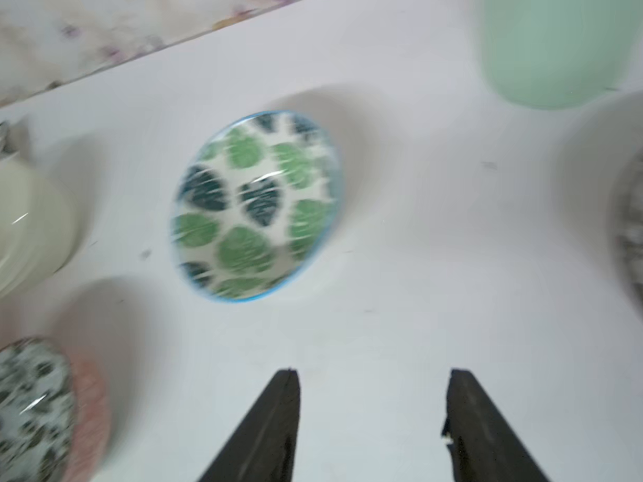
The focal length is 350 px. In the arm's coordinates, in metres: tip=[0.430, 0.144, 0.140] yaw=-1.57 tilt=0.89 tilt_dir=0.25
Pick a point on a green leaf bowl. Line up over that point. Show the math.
Green leaf bowl: pixel (260, 189)
Where the gripper would land: (432, 366)
Error right in the picture ≈ -0.128 m
Error up in the picture ≈ 0.117 m
Picture right, in the arm's axes = (cos(yaw), sin(yaw)) = (cos(-1.57), sin(-1.57)) = (0.001, -1.000)
Picture up, in the arm's axes = (-sin(yaw), cos(yaw)) = (1.000, 0.001)
Move = error right · picture right + error up · picture up = -0.128 · (0.001, -1.000) + 0.117 · (1.000, 0.001) = (0.117, 0.128) m
New position = tip + move = (0.430, 0.144) + (0.117, 0.128) = (0.547, 0.272) m
Distance to move = √(0.117² + 0.128²) = 0.173 m
Already lined up (within 0.02 m)? 0.173 ≥ 0.02, so no
